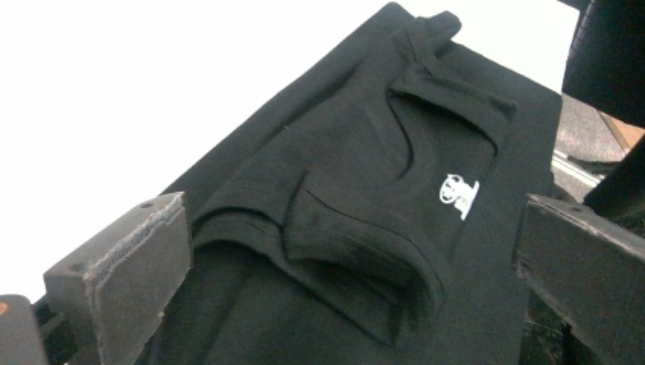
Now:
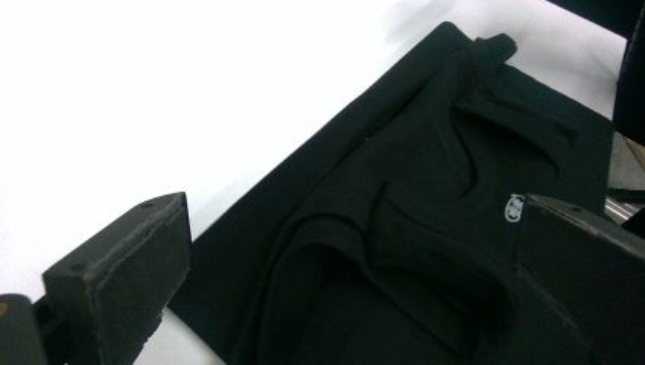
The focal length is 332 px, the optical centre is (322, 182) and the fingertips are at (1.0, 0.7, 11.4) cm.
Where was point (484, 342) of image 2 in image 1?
[405, 329]
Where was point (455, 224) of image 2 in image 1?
[386, 209]
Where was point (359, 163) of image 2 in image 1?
[275, 153]
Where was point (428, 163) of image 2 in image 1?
[359, 148]
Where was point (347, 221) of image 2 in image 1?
[258, 214]
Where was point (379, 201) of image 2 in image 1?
[298, 191]
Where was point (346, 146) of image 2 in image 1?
[269, 136]
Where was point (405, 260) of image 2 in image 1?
[322, 251]
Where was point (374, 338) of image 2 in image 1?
[295, 331]
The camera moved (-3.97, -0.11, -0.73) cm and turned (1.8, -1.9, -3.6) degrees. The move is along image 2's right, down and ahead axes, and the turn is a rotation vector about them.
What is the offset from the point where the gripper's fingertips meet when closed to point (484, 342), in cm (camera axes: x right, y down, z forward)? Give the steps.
Same point in image 1: (405, 329)
Lens distortion: small
With the camera's turn undone = (405, 329) rotated by (-1.8, 1.9, 3.6) degrees = (408, 348)
Parallax in x = 408 - 484 = -76 px
Pixels from centre = 408 - 322 = 86 px
Depth = (focal length * move right - pixels from centre * move ahead) / parallax = (332 * (-3.97) - 86 * (-0.73)) / (-76) = (-1318.04 - (-62.78)) / (-76) = -1255.26 / (-76) = 16.5 cm
Right of the camera = (x - centre x) * depth / focal length = (484 - 322) * 16.5 / 332 = 8.1 cm
Down from the camera = (y - centre y) * depth / focal length = (342 - 182) * 16.5 / 332 = 8.0 cm
From the fingertips = (right, down, depth) - fingertips = (8.1, 8.0, 16.5) - (1.0, 0.7, 11.4) = (7.1, 7.3, 5.1) cm
Between the fingers? no
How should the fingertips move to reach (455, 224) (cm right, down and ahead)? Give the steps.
Same point in image 1: (386, 209)
Lens distortion: small
With the camera's turn undone = (386, 209) rotated by (-1.8, 1.9, 3.6) degrees = (396, 224)
Parallax in x = 396 - 455 = -59 px
Pixels from centre = 396 - 322 = 74 px
Depth = (focal length * move right - pixels from centre * move ahead) / parallax = (332 * (-3.97) - 74 * (-0.73)) / (-59) = (-1318.04 - (-54.02)) / (-59) = -1264.02 / (-59) = 21.4 cm
Right of the camera = (x - centre x) * depth / focal length = (455 - 322) * 21.4 / 332 = 8.6 cm
Down from the camera = (y - centre y) * depth / focal length = (224 - 182) * 21.4 / 332 = 2.7 cm
From the fingertips = (right, down, depth) - fingertips = (8.6, 2.7, 21.4) - (1.0, 0.7, 11.4) = (7.6, 2.0, 10.0) cm
Between the fingers? no
